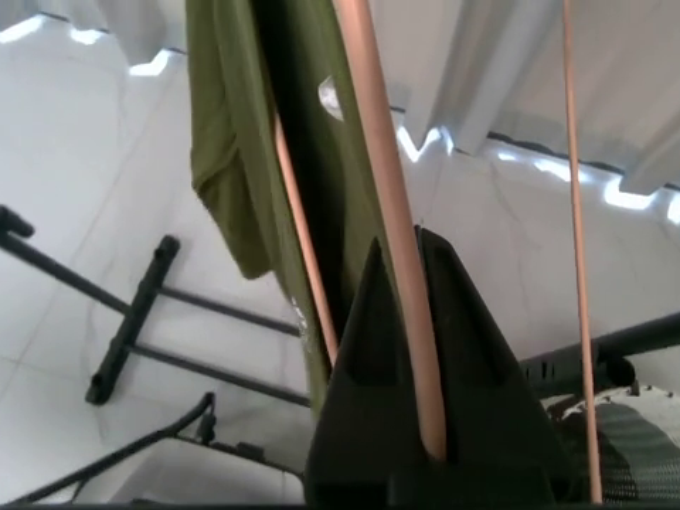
Prompt: Can you tell me whether point x=43, y=295 or point x=116, y=58 is closer to the camera?
1) point x=116, y=58
2) point x=43, y=295
Response: 2) point x=43, y=295

Prompt: What is the true 3D distance from point x=121, y=438 to point x=407, y=68?
1) 0.227 meters
2) 2.378 meters
3) 0.496 meters
4) 1.086 meters
Response: 4) 1.086 meters

Prompt: I'm trying to figure out how much farther back point x=10, y=46 is than point x=172, y=400. Any idea?
1) 0.622 meters
2) 0.302 meters
3) 0.071 meters
4) 0.146 meters
Response: 2) 0.302 meters

Prompt: What depth does the camera see point x=121, y=438 at?
1) 0.454 meters
2) 1.007 meters
3) 0.676 meters
4) 0.305 meters
Response: 2) 1.007 meters

Prompt: How far would I have to move to get from point x=116, y=58 to point x=43, y=295 in a straight line?
1) 0.375 meters
2) 0.695 meters
3) 1.288 meters
4) 2.386 meters
Response: 2) 0.695 meters

Prompt: How far into the scene is point x=407, y=68, counting from the camera?
1) 0.314 meters
2) 0.484 meters
3) 0.745 meters
4) 1.148 meters
Response: 4) 1.148 meters

